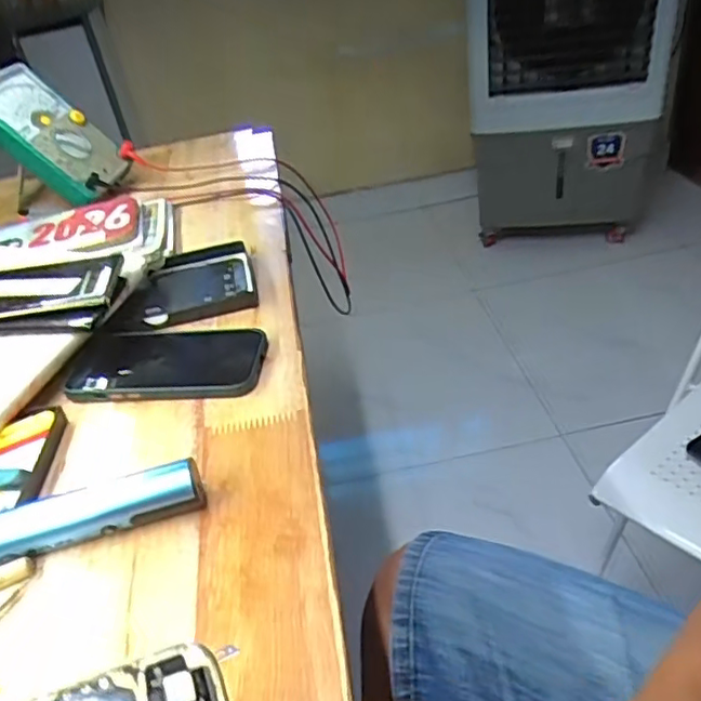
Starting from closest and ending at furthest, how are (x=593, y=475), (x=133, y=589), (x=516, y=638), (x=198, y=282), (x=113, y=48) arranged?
1. (x=133, y=589)
2. (x=516, y=638)
3. (x=198, y=282)
4. (x=593, y=475)
5. (x=113, y=48)

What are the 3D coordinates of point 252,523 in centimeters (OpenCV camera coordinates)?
(-5.7, 10.0, 37.8)

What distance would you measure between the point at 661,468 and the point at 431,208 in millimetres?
1600

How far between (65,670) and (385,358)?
154.6 centimetres

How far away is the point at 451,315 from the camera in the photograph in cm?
179.2

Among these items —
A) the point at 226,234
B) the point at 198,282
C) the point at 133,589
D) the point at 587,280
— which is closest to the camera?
the point at 133,589

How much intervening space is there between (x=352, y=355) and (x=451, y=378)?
28.2cm

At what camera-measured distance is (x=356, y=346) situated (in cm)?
182.4

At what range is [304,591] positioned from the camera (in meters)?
0.335

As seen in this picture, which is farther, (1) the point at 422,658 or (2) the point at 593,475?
(2) the point at 593,475

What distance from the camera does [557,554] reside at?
1.249 m

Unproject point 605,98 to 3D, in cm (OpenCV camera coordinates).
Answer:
(56.8, -56.0, 151.2)

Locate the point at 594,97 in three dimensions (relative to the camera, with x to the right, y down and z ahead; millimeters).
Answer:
(537, -555, 1491)

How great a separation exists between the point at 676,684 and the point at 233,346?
1.193 feet

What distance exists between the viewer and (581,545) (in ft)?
4.101

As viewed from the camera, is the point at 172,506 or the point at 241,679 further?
the point at 172,506

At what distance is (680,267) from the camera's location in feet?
5.749

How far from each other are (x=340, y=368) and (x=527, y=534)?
79.7 cm

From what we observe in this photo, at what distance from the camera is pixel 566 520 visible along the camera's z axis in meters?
1.274

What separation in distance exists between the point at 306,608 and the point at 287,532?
0.051m

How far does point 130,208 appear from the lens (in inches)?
27.60

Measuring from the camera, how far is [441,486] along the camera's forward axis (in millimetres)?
1284

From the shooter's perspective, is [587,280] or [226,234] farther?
[587,280]
